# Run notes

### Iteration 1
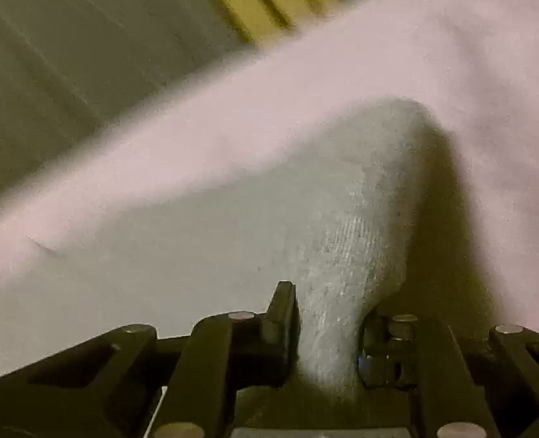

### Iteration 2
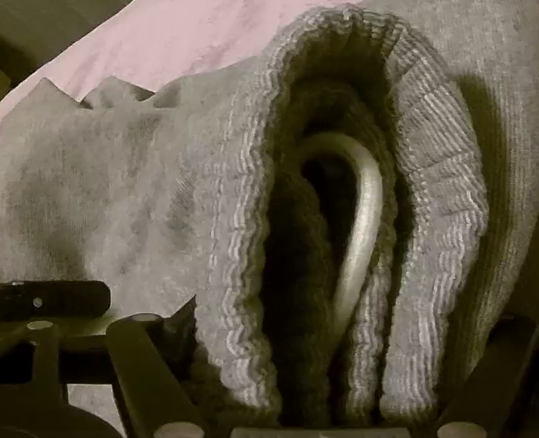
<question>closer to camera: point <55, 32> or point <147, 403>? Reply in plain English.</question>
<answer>Comparing how far point <55, 32> and point <147, 403> are from the camera, the nearer is point <147, 403>.</answer>
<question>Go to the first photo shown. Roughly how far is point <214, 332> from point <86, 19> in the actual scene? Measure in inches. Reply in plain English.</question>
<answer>Between point <214, 332> and point <86, 19>, the distance is 53.8 in.</answer>
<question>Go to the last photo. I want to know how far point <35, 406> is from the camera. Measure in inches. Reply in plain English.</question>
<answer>The camera depth at point <35, 406> is 2.5 in.</answer>
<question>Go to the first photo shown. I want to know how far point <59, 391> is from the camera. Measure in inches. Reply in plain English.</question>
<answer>Relative to the camera, point <59, 391> sits at a depth of 2.7 in.</answer>
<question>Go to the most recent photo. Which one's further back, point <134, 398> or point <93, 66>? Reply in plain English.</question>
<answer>Ranking point <134, 398> and point <93, 66> by depth, the farther comes out as point <93, 66>.</answer>
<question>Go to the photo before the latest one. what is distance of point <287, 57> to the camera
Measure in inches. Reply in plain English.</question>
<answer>Measured from the camera, point <287, 57> is 20.5 in away.</answer>
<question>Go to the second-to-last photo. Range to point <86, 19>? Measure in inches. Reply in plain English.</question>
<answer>The camera is separated from point <86, 19> by 48.0 in.</answer>
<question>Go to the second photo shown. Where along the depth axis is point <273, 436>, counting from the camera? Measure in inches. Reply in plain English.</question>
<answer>From the lens, point <273, 436> is about 2.4 in away.</answer>
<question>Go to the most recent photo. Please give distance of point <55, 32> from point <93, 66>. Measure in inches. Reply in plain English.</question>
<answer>The vector from point <55, 32> to point <93, 66> has a length of 45.4 in.</answer>
